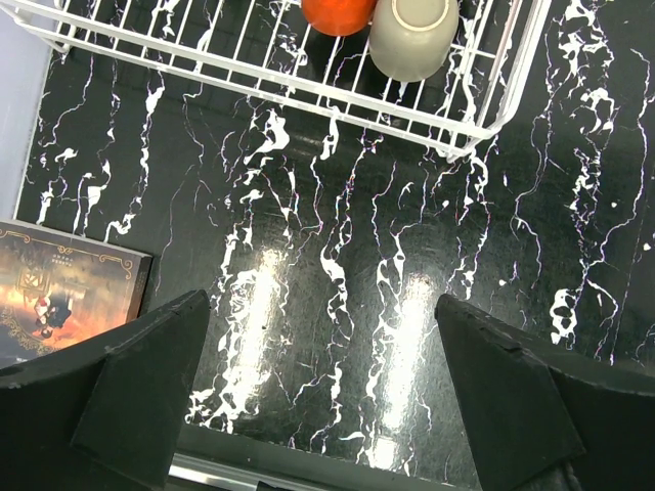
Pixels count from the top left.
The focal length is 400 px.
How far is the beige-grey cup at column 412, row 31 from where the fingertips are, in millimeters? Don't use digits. two hundred twenty-four millimetres
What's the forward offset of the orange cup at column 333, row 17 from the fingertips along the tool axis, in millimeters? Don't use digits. two hundred fifty-nine millimetres
